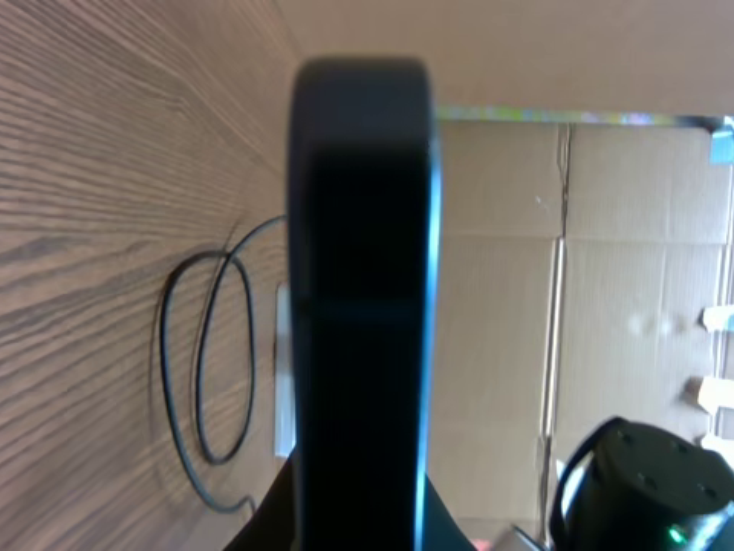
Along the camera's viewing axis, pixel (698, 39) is 58.4 cm out.
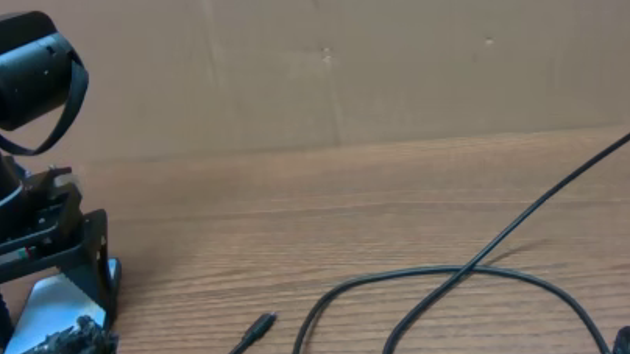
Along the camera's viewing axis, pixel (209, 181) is 63.2 cm out.
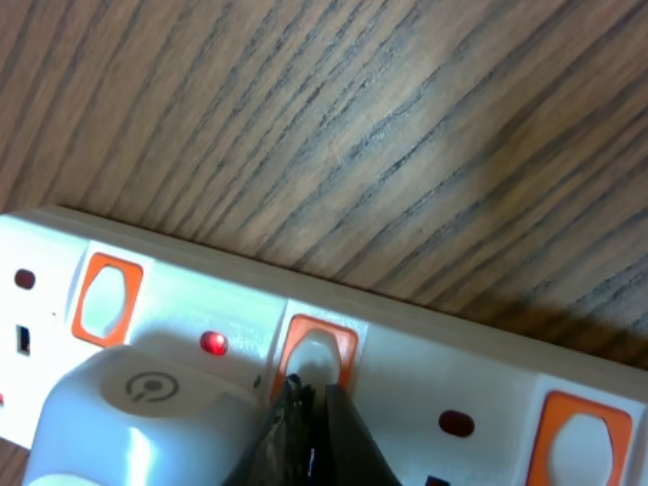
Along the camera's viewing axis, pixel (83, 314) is 11.4 cm out.
